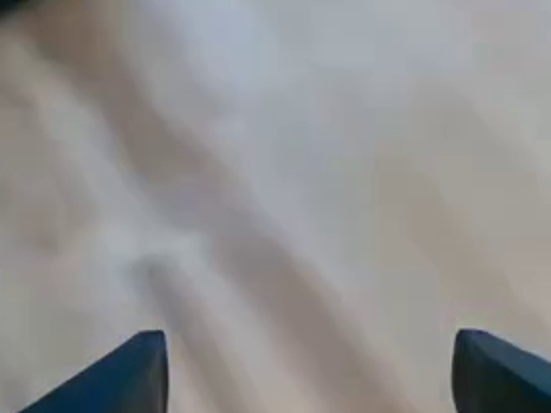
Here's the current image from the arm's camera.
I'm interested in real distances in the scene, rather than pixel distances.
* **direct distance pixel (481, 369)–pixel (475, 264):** 0.26 m
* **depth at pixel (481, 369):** 0.09 m
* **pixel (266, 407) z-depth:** 0.34 m
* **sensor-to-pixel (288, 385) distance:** 0.34 m
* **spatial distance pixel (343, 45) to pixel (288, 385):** 0.20 m
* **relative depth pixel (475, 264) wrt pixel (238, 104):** -0.06 m
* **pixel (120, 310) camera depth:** 0.37 m
